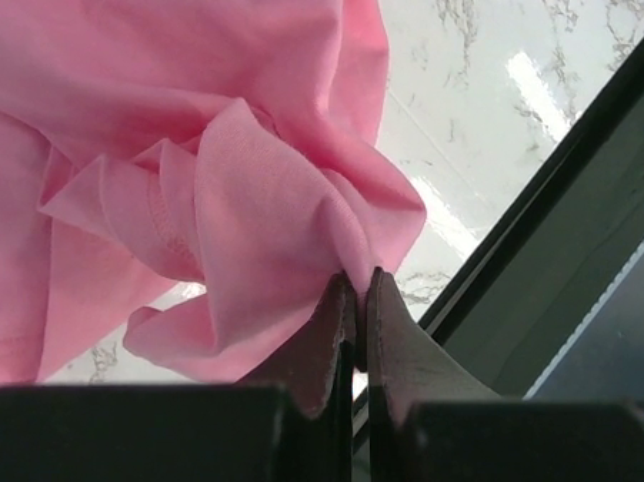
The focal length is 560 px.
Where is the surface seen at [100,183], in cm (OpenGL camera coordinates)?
(-7.9, 2.1, -20.7)

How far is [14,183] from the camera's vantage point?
9.09 inches

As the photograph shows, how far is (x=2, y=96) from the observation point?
0.695ft

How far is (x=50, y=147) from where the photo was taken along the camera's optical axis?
22.8 centimetres

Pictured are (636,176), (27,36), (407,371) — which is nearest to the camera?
(407,371)

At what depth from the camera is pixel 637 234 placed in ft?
1.441

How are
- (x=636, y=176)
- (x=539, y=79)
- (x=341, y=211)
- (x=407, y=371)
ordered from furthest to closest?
1. (x=636, y=176)
2. (x=539, y=79)
3. (x=341, y=211)
4. (x=407, y=371)

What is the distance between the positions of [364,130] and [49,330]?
0.169 metres

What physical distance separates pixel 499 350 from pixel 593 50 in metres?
0.221

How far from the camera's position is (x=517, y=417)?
0.107 feet

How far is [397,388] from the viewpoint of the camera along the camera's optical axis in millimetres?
76

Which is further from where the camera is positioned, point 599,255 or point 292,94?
point 599,255

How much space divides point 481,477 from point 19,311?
258 mm

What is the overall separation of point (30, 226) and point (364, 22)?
17.2 centimetres

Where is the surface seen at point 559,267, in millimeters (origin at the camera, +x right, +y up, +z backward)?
(178, -20, -408)

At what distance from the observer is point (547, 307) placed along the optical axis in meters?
0.419

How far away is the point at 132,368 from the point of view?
0.944ft

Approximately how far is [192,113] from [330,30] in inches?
2.48

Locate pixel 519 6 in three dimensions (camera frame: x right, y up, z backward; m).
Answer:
(0.114, 0.137, -0.310)

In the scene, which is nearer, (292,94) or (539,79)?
(292,94)

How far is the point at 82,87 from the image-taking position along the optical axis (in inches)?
8.25

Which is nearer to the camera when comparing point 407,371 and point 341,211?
point 407,371
